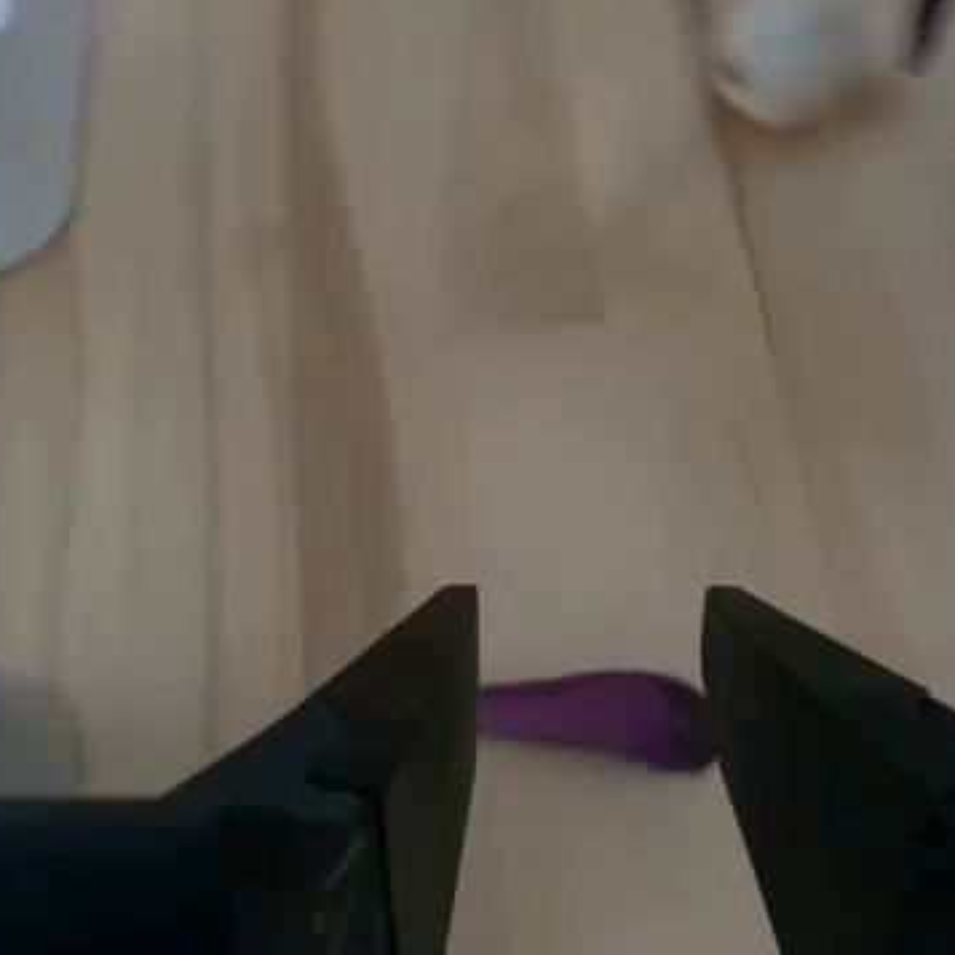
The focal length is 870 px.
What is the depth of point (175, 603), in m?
0.225
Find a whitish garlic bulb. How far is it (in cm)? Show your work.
Pixel: (795, 57)
Opposite edges: (720, 60), (868, 60)
Size in the image = 868 - 720 = 148 px
Actual size ≈ 4.5 cm
Distance from the camera = focal length × actual size / size in the image = 870 × 4.5 / 148 = 26.5 cm
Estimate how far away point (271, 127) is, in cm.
27.9
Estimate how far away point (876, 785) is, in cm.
6.6
